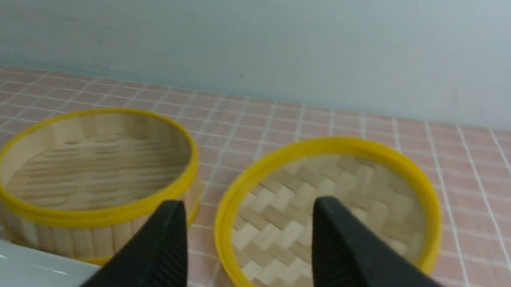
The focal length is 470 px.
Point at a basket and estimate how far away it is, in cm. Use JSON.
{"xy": [87, 171], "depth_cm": 57.1}
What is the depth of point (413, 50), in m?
0.712
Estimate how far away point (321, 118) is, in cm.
76.3
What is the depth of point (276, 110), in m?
0.787
